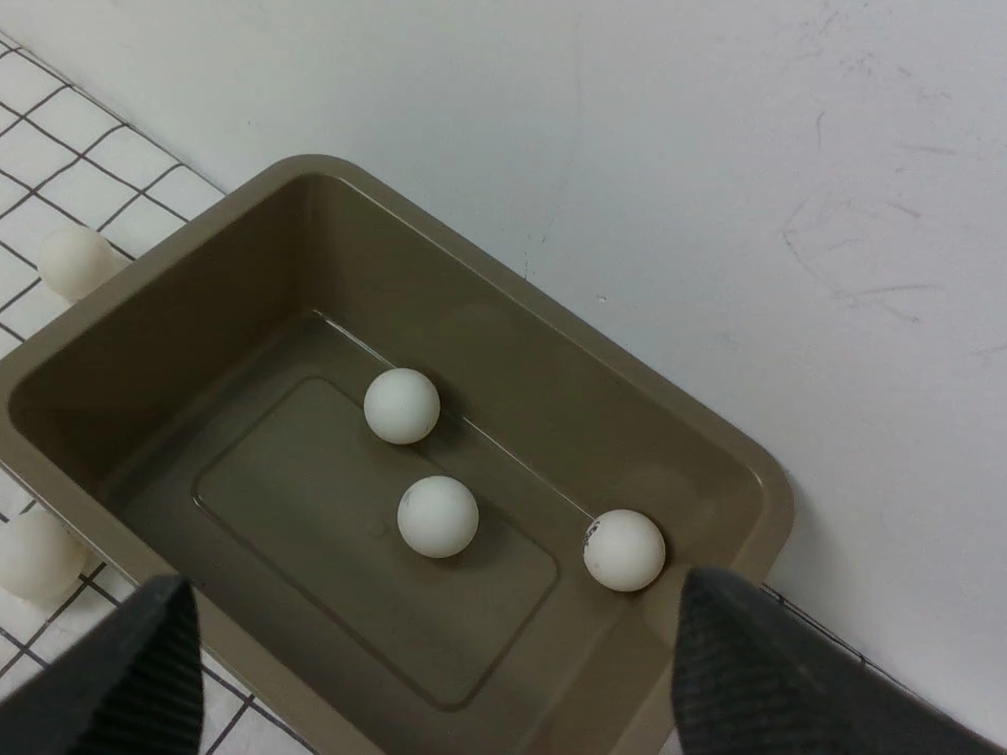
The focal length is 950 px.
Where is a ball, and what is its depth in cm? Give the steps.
Pixel: (437, 507)
Endpoints: (438, 476), (438, 557)
Span in the image = 557 - 476 = 81 px
Physical span ≈ 3.9 cm
Distance = focal length × physical span / span in the image = 950 × 3.9 / 81 = 45.7 cm
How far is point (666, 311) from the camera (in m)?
0.433
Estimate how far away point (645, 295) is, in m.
0.434
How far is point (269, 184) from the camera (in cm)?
48.6
